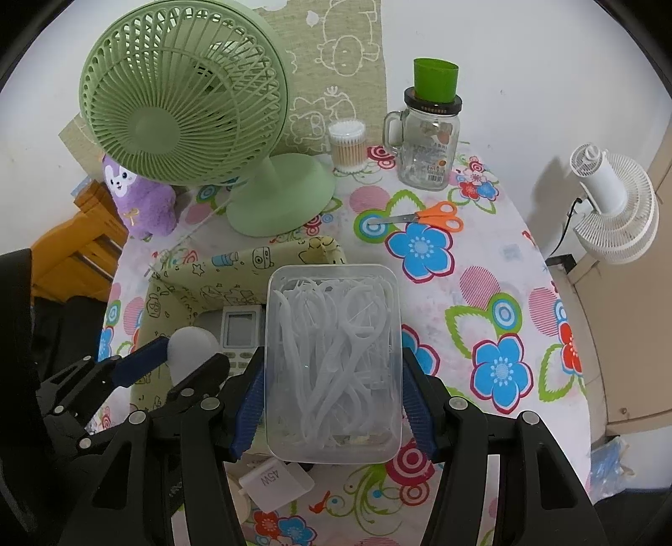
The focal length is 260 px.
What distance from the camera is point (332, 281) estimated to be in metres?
0.114

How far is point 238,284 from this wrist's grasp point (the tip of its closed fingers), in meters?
0.147

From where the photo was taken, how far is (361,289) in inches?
4.37

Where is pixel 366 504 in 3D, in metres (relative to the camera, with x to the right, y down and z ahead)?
(0.031, 0.210, 0.183)

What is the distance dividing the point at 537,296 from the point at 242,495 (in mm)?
408

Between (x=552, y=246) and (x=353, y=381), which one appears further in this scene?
(x=552, y=246)

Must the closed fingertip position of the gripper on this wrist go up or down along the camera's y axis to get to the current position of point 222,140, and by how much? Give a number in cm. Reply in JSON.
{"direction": "up", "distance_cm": 15.6}

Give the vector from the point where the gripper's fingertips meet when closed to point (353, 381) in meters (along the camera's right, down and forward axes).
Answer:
(0.007, 0.002, -0.028)

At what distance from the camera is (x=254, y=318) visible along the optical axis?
259 millimetres

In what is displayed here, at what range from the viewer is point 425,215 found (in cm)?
32.2

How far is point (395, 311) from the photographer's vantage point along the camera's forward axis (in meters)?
0.109

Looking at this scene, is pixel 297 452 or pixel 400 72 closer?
pixel 297 452

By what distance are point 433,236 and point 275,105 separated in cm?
23.7

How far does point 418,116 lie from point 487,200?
167 millimetres

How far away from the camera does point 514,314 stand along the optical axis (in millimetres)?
244

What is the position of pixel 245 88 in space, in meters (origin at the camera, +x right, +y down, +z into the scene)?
(-0.063, -0.142, 0.136)

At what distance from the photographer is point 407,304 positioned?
0.889ft

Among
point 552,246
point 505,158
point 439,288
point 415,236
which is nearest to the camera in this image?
point 439,288

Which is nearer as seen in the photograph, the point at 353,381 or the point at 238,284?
the point at 353,381

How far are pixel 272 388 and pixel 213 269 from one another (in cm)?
15.0

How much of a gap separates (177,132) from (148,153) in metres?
0.046

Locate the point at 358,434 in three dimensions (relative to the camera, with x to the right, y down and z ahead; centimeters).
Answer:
(1.0, 6.4, 9.9)

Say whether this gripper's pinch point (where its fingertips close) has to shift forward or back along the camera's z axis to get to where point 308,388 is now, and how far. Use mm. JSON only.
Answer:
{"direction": "back", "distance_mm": 27}

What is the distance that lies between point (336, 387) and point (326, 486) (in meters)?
0.181

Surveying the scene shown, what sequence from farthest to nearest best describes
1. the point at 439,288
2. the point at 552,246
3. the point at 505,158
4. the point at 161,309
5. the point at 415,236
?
the point at 552,246, the point at 505,158, the point at 415,236, the point at 439,288, the point at 161,309

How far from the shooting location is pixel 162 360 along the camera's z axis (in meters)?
0.154

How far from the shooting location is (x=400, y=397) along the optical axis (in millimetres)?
101
